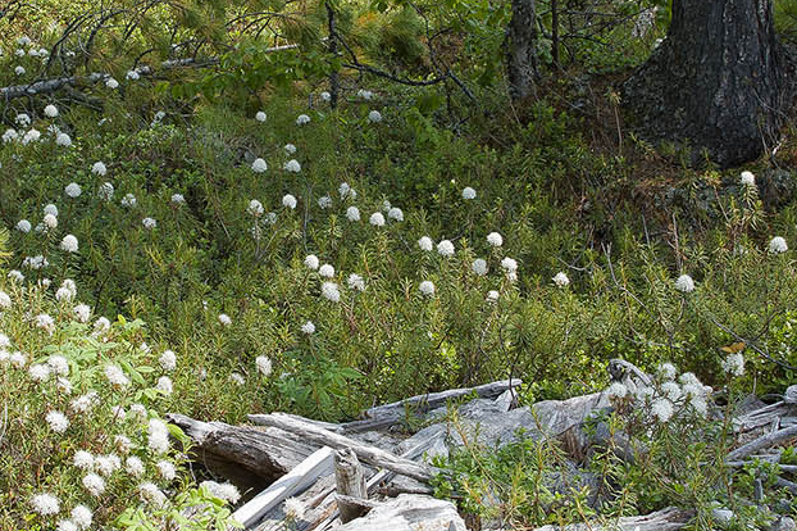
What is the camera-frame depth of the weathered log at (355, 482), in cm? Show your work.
Opposite edges: (340, 450), (356, 517)
Actual size parallel to the image plane ~ 26.2 cm
Apparent size = sqrt((356 - 340)**2 + (517 - 450)**2) = 69 px
Focal length ~ 1210 px
Distance = focal length * actual size / apparent size = 1210 * 26.2 / 69 = 459.4 cm
